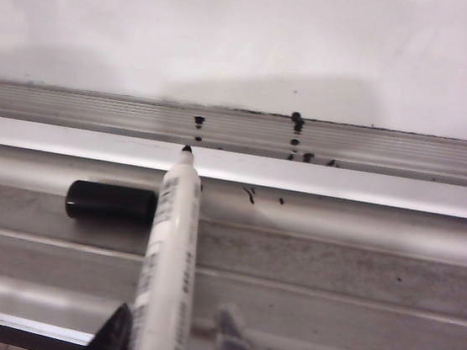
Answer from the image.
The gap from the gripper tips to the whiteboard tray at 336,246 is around 7.1 cm.
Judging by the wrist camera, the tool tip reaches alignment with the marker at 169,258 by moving up.
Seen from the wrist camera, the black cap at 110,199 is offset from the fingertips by 2.9 cm left.
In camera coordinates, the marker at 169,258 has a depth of 9.6 cm.
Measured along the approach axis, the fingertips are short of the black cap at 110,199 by 5.6 cm.
